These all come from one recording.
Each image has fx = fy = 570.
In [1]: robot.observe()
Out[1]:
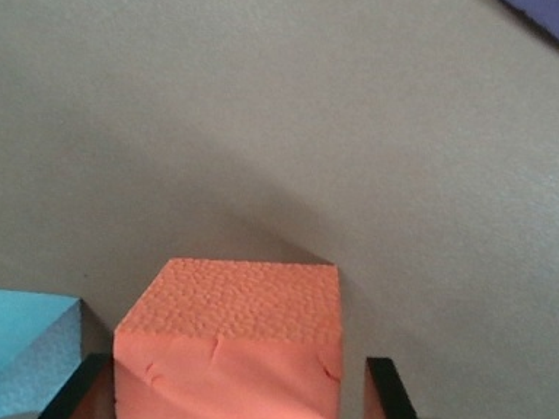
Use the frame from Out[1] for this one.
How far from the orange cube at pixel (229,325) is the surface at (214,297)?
19 mm
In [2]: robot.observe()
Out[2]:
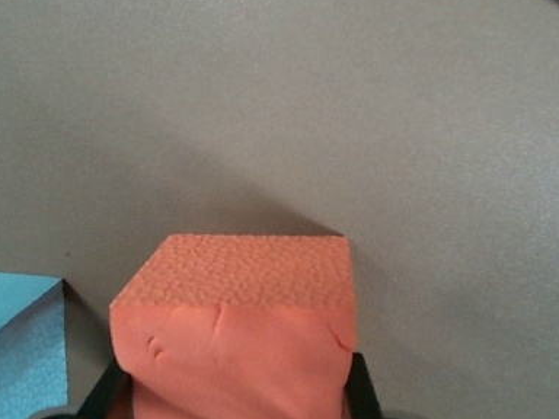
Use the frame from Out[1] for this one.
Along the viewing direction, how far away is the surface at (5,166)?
203 mm
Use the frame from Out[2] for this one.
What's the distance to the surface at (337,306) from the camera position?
135 mm
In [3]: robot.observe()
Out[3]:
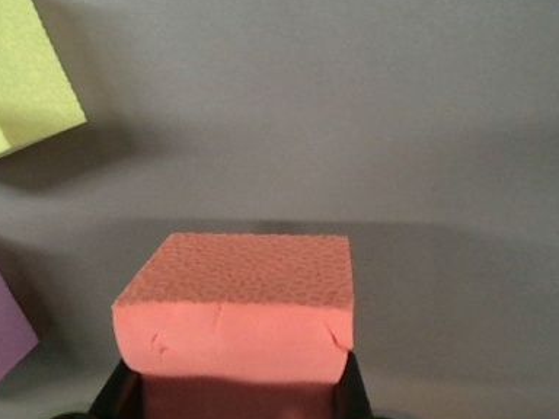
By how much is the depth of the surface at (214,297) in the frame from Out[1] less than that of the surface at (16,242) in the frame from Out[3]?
84 mm
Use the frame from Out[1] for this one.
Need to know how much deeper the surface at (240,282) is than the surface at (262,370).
37 mm
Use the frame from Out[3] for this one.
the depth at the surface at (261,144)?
233 mm
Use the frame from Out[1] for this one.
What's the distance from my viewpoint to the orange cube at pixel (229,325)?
154 mm
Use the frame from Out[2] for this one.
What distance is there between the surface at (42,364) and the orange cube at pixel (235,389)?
84 mm
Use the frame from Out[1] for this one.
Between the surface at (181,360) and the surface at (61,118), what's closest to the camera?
The surface at (181,360)
